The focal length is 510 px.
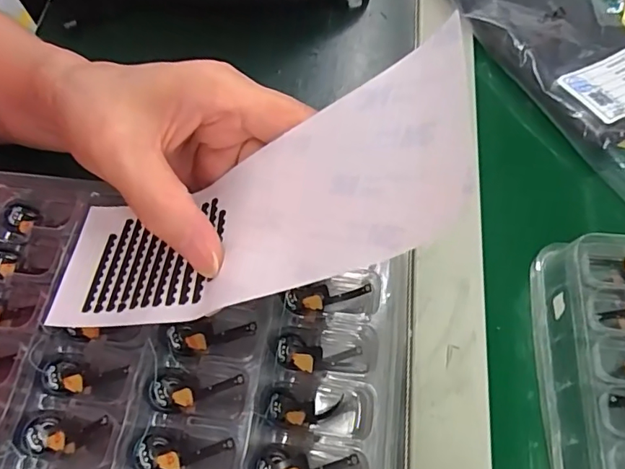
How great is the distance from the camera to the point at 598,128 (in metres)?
0.330

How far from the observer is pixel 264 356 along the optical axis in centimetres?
21.7

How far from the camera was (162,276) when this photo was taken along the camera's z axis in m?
0.200

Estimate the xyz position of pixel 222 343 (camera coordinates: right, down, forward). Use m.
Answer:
(-0.039, 0.047, 0.220)

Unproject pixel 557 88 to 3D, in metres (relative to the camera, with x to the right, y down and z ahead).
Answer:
(0.161, -0.096, 0.345)

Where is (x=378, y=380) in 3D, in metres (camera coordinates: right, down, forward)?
(0.027, 0.061, 0.213)

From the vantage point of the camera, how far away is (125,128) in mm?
186

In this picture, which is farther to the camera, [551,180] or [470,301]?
[551,180]

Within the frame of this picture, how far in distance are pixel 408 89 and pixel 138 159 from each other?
100 millimetres

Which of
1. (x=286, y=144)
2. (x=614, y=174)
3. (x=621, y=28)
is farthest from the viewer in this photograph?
(x=621, y=28)

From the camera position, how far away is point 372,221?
139mm

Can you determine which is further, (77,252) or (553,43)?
(553,43)

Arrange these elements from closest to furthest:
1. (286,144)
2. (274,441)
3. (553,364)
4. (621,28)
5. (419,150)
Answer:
(419,150) → (286,144) → (274,441) → (553,364) → (621,28)

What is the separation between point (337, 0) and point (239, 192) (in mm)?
262

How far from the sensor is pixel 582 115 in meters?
0.335

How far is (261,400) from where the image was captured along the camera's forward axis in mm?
209

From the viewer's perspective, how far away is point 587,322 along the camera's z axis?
0.874 feet

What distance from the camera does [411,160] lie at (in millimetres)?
135

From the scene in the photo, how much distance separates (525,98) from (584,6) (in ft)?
0.277

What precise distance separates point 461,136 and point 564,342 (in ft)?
0.621

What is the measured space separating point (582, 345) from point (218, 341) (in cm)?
18.1

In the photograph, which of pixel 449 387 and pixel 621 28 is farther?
pixel 621 28

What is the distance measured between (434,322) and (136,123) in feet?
0.628
